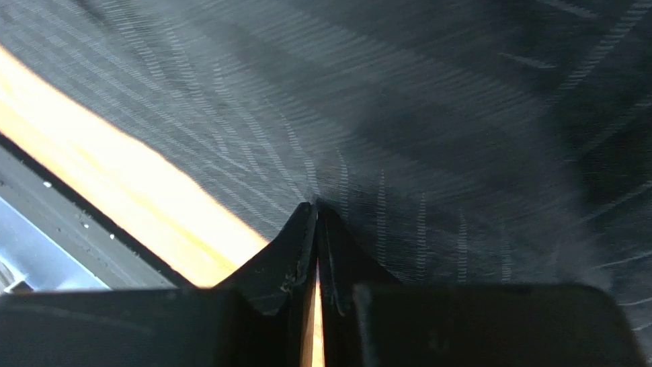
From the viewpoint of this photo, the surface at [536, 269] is 11.9 cm away.
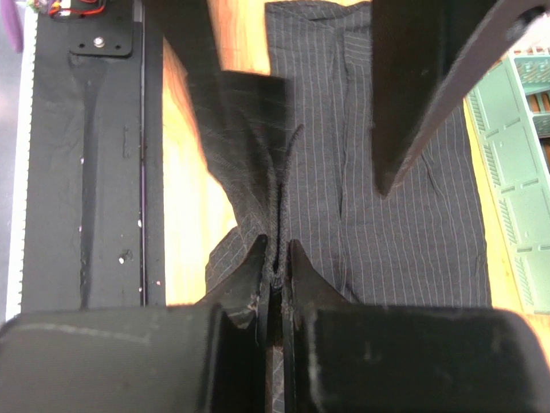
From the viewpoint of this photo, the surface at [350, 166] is 47.9 cm away.
